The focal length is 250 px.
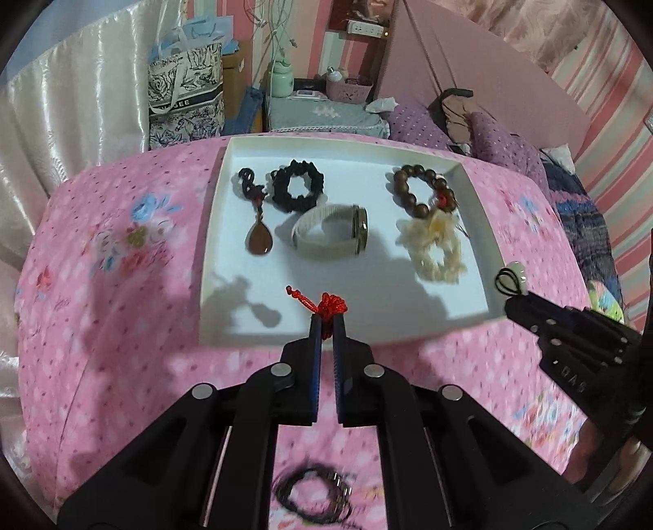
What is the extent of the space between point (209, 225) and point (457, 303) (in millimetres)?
274

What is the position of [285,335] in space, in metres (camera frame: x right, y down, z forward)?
(-0.037, 0.067, 0.216)

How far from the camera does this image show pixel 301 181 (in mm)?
291

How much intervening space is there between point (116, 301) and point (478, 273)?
16.42 inches

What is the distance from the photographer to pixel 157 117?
524mm

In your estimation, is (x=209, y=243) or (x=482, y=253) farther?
(x=482, y=253)

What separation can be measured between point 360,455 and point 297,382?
0.179m

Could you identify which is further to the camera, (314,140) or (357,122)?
(357,122)

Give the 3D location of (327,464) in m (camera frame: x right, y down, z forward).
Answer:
(0.001, 0.181, 0.169)

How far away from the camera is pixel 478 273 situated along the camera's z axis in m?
0.283

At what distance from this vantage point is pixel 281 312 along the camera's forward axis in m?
0.224

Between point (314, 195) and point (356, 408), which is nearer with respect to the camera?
point (356, 408)

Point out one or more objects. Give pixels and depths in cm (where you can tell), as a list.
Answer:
- brown teardrop pendant (258, 240): 23.9 cm
- black bracelet (298, 186)
- white tray (222, 195): 25.1 cm
- cream-white bracelet (435, 255)
- brown wooden bead bracelet (425, 190)
- red knotted cord (323, 303)

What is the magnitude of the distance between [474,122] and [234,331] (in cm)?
114.5

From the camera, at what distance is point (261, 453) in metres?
0.042

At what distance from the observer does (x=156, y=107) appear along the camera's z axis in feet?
1.564

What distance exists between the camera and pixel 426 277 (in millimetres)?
266

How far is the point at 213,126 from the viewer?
61.9 cm
